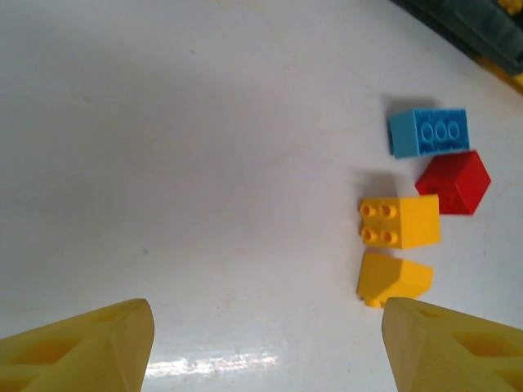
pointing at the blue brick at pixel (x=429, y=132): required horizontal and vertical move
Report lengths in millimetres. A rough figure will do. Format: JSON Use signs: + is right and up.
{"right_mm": 115, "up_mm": 15}
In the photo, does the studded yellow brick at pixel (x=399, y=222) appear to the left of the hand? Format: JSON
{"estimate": false}
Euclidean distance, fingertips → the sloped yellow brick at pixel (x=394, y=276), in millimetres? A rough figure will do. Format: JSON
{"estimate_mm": 128}
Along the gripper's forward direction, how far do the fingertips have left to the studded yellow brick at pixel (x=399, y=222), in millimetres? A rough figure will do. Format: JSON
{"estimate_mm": 97}
